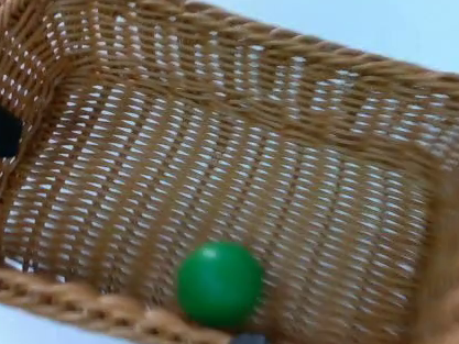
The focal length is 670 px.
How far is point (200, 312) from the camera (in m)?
0.396
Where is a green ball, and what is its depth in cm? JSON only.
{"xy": [219, 281], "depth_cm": 39.4}
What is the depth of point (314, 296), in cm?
42.3
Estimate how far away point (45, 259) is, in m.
0.414
